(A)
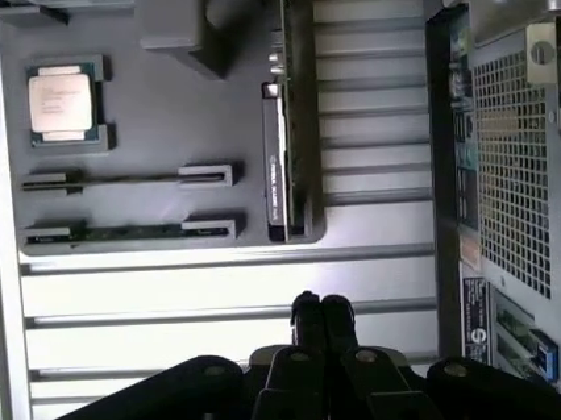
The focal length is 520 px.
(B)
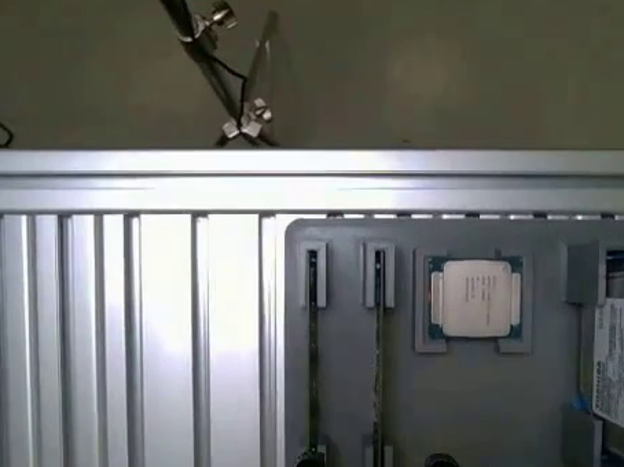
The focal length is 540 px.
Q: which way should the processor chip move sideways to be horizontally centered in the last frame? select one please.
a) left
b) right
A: a) left
